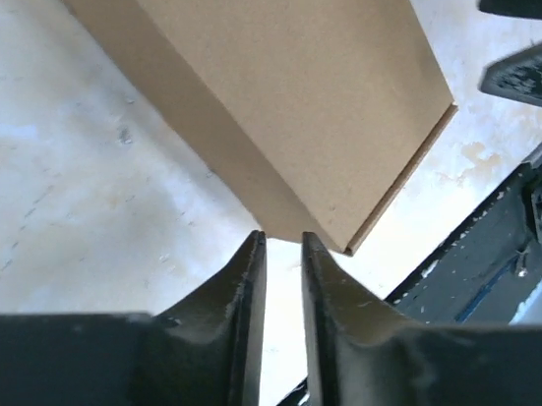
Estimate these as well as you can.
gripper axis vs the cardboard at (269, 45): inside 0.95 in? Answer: No.
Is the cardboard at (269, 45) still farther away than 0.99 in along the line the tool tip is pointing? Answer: Yes.
